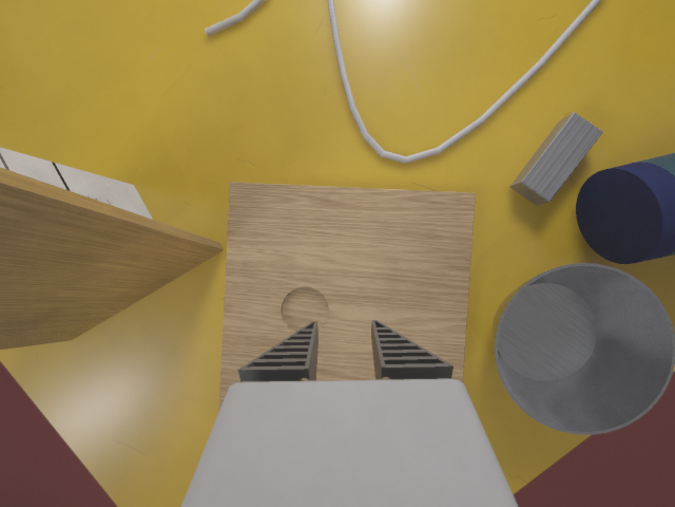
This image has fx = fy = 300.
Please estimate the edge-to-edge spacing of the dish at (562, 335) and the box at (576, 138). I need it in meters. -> 0.046 metres
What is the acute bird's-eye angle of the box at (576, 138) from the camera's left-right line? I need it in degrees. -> 54 degrees
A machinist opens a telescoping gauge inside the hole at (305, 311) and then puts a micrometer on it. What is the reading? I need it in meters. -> 0.036 metres
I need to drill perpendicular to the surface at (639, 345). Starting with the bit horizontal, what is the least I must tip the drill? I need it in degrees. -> 21 degrees
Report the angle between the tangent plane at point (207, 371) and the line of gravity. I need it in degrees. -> 90 degrees
